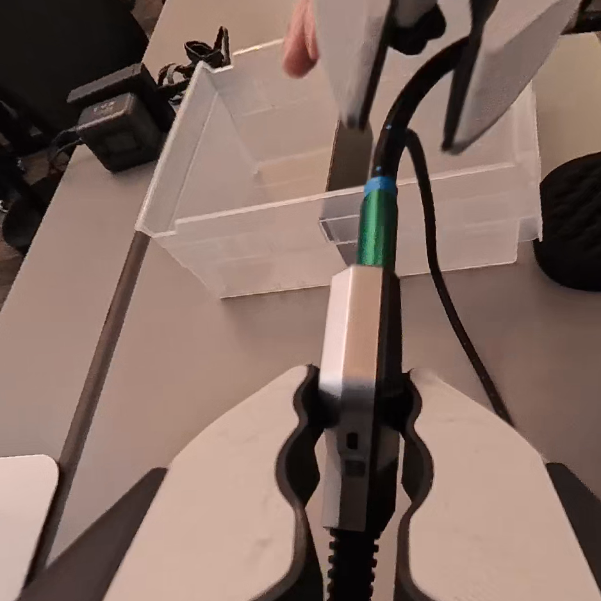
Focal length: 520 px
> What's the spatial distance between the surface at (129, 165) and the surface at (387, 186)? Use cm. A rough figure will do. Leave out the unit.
62
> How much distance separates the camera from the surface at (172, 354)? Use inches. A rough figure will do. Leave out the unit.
19
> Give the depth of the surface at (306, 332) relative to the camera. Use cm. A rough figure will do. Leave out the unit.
44
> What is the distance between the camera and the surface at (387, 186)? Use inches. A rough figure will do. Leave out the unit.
6
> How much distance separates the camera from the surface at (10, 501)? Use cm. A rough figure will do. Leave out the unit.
44
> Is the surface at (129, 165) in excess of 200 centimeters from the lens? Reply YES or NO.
NO
